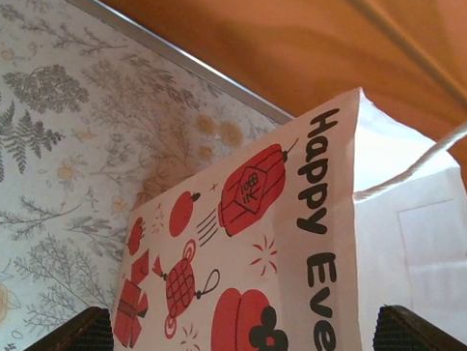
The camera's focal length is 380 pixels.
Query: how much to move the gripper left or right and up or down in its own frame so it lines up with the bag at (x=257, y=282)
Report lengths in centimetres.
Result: 0.7 cm to the right, 5.4 cm down
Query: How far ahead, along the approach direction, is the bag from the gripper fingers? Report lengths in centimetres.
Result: 8.1 cm
